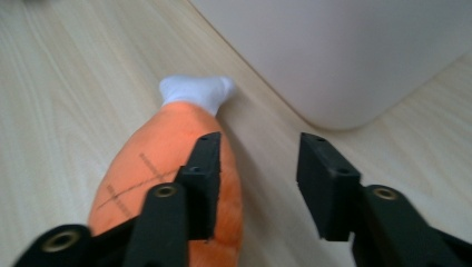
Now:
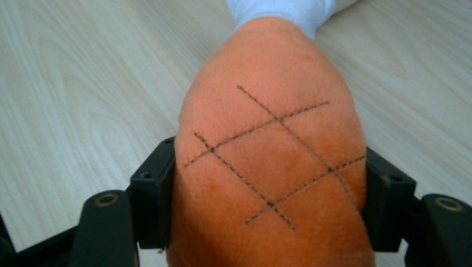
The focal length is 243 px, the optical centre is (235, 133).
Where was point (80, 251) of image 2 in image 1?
on the gripper
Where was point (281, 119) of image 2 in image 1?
moved
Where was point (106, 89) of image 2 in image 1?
hidden
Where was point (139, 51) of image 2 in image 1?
hidden
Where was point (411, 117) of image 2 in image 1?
hidden
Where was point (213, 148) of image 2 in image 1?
moved
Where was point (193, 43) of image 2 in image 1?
hidden
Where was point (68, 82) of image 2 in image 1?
[91, 184]
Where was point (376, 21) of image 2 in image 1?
[395, 129]
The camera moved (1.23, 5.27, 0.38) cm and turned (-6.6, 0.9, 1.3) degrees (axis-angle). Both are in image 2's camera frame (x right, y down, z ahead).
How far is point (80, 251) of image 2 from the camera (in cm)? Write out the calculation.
In image 1: it moves with the camera, so can't triangulate
Depth by eye ≈ 4.9 cm
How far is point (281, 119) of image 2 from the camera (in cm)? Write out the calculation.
In image 1: it moved, so can't triangulate
Depth by eye ≈ 7.1 cm
